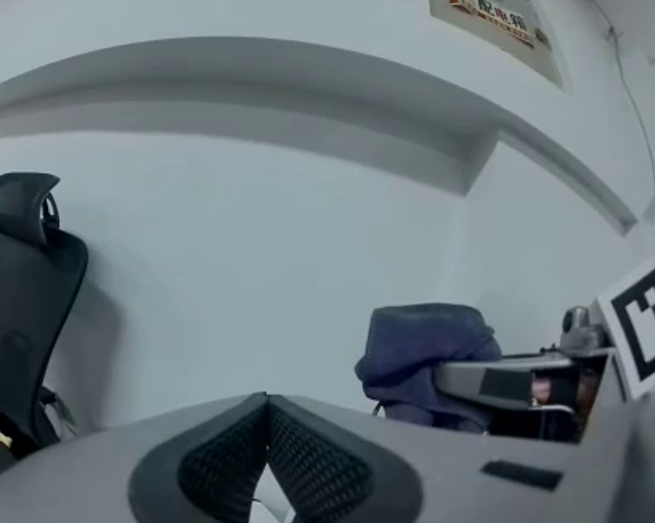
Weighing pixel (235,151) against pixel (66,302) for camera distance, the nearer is pixel (66,302).
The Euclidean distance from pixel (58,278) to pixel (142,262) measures 20.6 cm.
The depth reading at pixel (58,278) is 30.6 cm.
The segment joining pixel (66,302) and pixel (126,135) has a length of 47.2 cm.
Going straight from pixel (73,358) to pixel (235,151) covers 80.4 cm.
